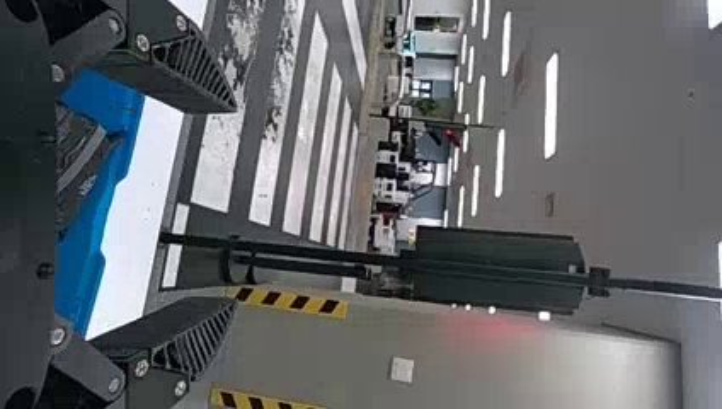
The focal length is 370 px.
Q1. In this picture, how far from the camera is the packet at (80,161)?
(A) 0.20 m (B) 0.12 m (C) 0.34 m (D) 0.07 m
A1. C

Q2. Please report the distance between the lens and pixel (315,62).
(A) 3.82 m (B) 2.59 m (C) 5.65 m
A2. A

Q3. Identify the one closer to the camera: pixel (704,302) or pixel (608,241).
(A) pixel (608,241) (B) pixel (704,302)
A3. B

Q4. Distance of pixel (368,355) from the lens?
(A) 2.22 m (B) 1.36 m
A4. A

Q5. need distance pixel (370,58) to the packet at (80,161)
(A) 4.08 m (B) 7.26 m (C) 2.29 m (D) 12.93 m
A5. B

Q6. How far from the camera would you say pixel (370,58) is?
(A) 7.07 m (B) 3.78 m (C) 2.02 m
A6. A

